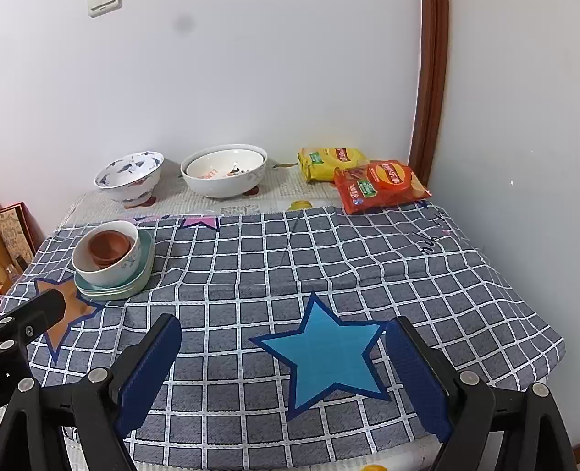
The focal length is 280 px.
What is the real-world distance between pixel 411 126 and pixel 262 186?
1.540 ft

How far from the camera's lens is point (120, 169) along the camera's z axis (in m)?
0.62

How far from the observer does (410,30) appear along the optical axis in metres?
0.55

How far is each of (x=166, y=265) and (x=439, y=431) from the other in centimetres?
45.4

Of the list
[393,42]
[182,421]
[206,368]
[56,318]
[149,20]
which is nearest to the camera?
[56,318]

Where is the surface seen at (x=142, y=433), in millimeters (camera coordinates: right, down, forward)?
(-162, 219, 225)

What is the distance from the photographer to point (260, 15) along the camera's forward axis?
1.649 ft

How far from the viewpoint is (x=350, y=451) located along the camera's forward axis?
22.0 centimetres

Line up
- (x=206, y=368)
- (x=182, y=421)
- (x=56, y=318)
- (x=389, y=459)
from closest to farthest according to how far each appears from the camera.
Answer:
(x=56, y=318), (x=389, y=459), (x=182, y=421), (x=206, y=368)

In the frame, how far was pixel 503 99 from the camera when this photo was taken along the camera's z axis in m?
0.41

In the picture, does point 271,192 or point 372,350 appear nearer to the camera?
point 372,350

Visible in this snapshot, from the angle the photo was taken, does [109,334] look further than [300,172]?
No

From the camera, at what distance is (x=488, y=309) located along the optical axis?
33.8 cm

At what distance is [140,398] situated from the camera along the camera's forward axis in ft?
0.23

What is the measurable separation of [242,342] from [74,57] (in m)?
0.77

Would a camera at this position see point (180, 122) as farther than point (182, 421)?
Yes

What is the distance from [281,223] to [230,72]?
0.39 m

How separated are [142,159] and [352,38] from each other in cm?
61.1

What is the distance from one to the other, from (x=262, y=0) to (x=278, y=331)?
674mm

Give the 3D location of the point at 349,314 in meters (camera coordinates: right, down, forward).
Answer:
(0.080, 0.105, 0.361)

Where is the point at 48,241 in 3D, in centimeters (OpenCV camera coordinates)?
(-55.8, 1.0, 47.7)

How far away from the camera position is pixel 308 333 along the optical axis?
341 mm

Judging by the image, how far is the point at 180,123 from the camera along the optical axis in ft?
2.07
